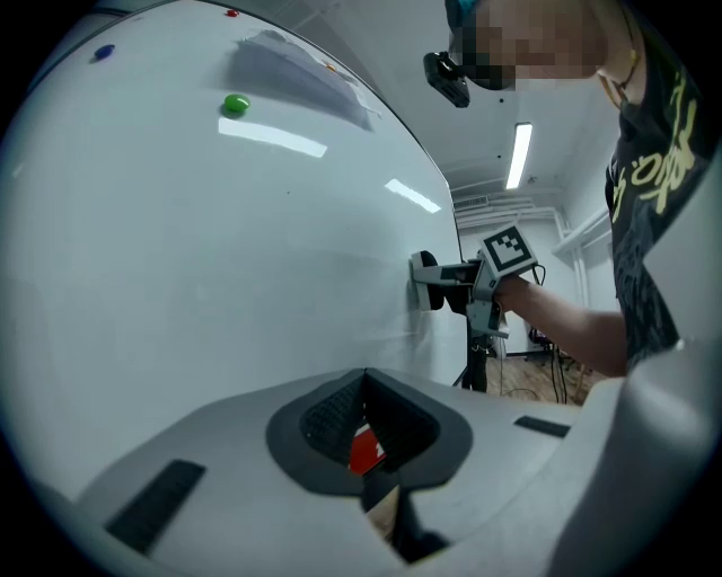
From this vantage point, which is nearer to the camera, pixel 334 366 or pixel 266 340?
pixel 266 340

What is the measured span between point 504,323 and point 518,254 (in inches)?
4.36

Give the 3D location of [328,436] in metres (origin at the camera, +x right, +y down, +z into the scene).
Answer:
(-0.016, 0.074, 0.066)

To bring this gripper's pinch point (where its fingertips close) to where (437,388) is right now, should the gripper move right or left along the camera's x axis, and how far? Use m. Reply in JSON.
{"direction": "right", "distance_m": 0.031}

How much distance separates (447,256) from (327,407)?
0.528 m

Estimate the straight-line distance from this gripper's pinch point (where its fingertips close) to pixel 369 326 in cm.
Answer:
10.5

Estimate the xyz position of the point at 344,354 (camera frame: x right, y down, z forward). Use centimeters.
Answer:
(-2.0, 7.7, 18.0)

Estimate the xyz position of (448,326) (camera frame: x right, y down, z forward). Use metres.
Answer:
(0.230, 0.112, 0.422)

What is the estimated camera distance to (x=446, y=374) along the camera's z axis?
1.259ft

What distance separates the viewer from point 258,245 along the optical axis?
0.130 meters

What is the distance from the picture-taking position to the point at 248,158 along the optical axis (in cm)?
12.5

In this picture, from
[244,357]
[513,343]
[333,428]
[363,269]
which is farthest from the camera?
[513,343]

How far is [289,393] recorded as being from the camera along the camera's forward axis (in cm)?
7.1

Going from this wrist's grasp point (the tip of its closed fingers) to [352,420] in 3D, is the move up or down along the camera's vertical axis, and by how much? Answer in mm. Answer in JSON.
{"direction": "down", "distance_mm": 28}

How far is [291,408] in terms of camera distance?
0.059 m

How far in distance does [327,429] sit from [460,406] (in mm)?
61

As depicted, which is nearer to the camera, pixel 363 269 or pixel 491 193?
pixel 363 269

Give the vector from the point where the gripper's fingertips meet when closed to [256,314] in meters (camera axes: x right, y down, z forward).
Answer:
(-0.092, -0.029, 0.012)

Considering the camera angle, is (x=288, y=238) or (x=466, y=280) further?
(x=466, y=280)

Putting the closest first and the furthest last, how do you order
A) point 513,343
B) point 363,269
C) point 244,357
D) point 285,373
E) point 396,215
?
point 244,357
point 285,373
point 363,269
point 396,215
point 513,343

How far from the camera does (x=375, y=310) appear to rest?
0.746 ft

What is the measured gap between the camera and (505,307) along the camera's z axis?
0.709 feet

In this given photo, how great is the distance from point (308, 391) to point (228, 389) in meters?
0.079

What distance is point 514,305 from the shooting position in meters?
0.210

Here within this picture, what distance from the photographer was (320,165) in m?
0.192

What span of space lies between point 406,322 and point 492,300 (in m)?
0.139

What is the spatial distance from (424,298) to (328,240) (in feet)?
0.642
